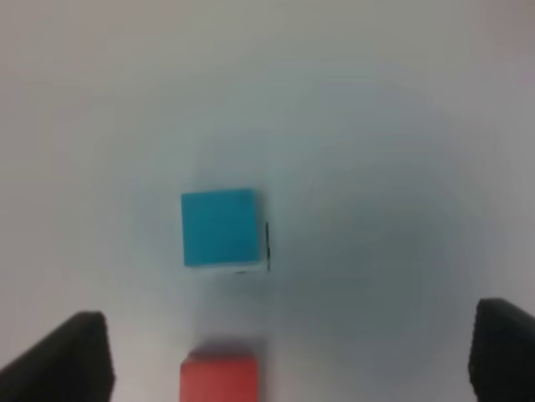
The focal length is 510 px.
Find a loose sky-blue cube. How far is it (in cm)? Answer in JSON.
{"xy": [219, 227], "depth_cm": 27.1}
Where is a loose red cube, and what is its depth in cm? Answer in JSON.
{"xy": [219, 378], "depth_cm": 25.7}
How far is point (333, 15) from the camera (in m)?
0.344
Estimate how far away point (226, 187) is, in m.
0.313
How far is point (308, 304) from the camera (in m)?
0.303
